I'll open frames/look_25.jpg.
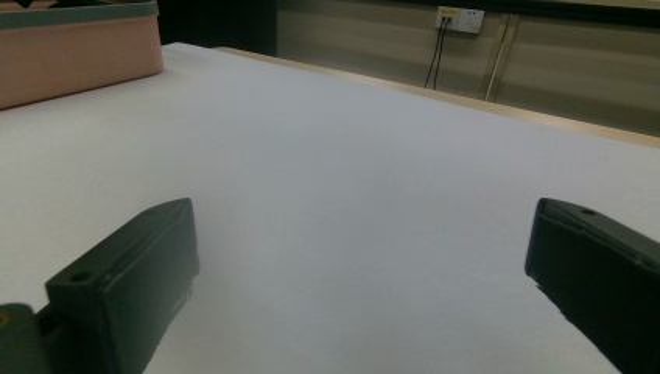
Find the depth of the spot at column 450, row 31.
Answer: about 135.5 cm
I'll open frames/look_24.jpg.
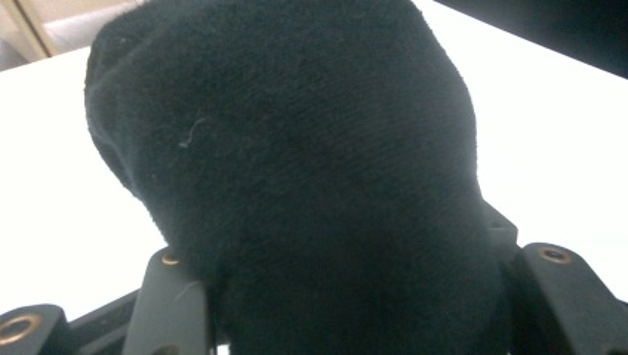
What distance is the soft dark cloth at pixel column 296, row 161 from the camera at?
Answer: about 5.9 cm
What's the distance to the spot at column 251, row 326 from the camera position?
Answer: about 6.8 cm
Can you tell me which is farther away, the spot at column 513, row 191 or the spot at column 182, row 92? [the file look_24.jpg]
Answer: the spot at column 513, row 191
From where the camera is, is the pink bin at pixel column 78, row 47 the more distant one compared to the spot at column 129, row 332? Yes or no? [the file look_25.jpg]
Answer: yes
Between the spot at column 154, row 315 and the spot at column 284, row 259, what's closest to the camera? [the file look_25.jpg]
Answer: the spot at column 154, row 315
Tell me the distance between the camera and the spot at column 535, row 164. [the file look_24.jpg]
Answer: about 27.2 cm
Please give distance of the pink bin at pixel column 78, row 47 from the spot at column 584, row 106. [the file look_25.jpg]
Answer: about 155.5 cm
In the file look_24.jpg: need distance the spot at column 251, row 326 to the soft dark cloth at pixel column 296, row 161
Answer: about 3.7 cm
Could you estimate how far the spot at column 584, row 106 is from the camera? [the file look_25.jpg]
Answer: about 128.1 cm
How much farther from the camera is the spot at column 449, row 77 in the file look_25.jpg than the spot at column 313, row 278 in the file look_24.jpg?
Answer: 137.9 cm
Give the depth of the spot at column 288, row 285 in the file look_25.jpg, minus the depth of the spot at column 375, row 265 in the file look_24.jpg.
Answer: 12.0 cm
